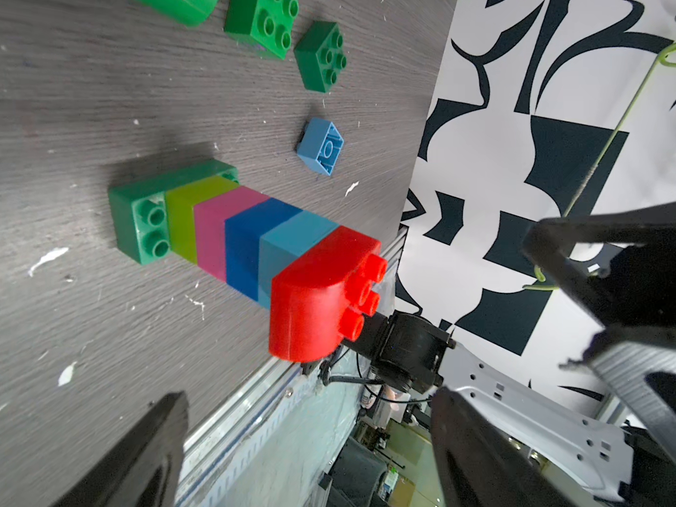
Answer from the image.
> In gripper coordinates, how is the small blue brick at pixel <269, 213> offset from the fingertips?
1.6 centimeters left, then 2.8 centimeters up, then 6.7 centimeters forward
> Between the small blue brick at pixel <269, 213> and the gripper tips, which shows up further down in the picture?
the gripper tips
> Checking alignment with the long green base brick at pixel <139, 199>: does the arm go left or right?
left
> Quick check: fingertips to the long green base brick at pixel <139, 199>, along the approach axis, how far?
7.1 centimeters
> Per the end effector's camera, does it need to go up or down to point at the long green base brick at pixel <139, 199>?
up
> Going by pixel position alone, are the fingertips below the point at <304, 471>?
no
